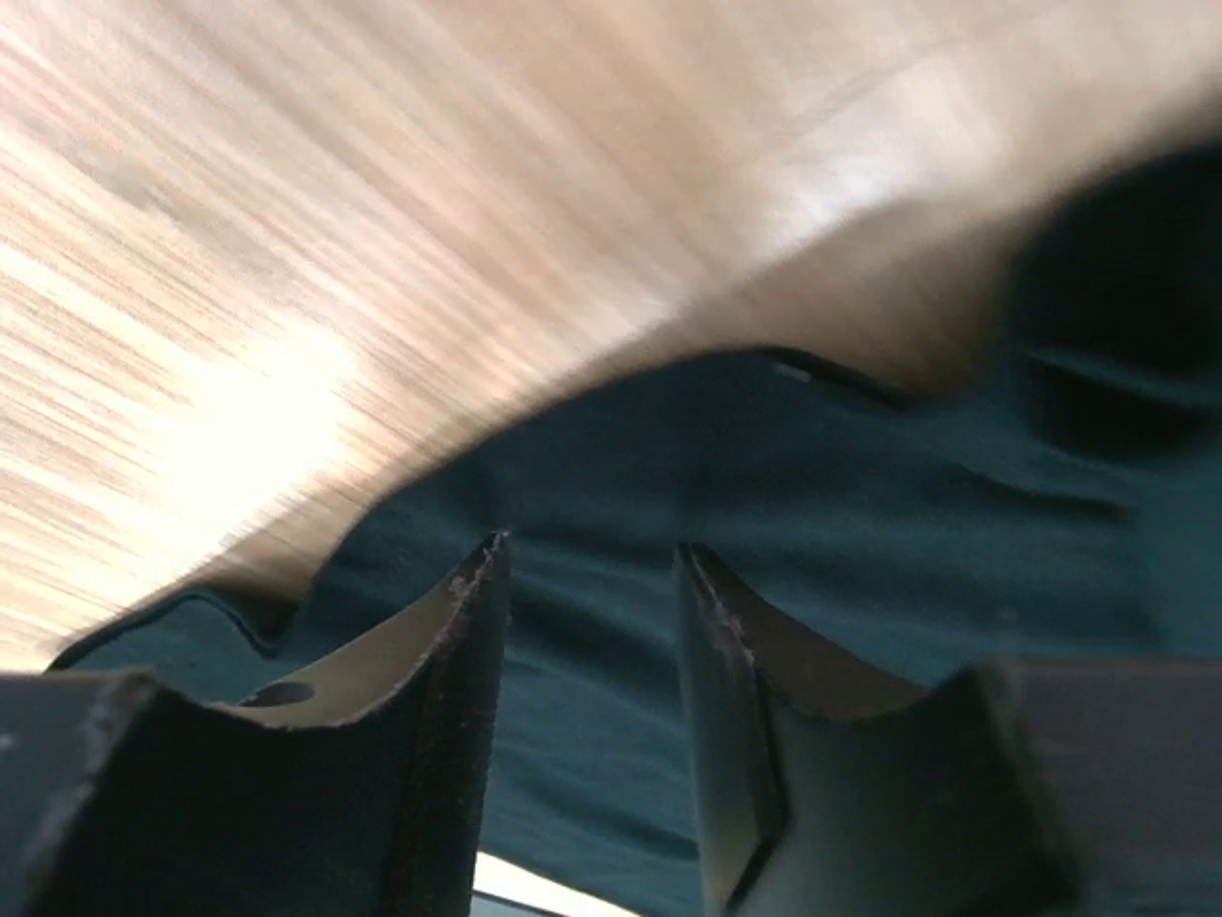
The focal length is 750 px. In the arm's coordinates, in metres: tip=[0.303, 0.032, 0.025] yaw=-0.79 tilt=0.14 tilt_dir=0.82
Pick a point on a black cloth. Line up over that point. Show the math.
Black cloth: pixel (1033, 511)
Going straight down, the gripper lands at: (596, 514)
Gap right in the image: about 0.085 m
Gap up in the image: about 0.010 m
Image right, in the arm's axes = (cos(yaw), sin(yaw)) = (cos(-0.79), sin(-0.79)) = (0.704, -0.710)
Image up, in the arm's axes = (-sin(yaw), cos(yaw)) = (0.710, 0.704)
Move = gap right * image right + gap up * image up = 0.085 * (0.704, -0.710) + 0.010 * (0.710, 0.704) = (0.067, -0.053) m
New position = tip + move = (0.303, 0.032) + (0.067, -0.053) = (0.370, -0.021) m
Distance to move = sqrt(0.067^2 + (-0.053)^2) = 0.085 m
Lined up before moving (within 0.02 m)? 0.085 >= 0.02, so no
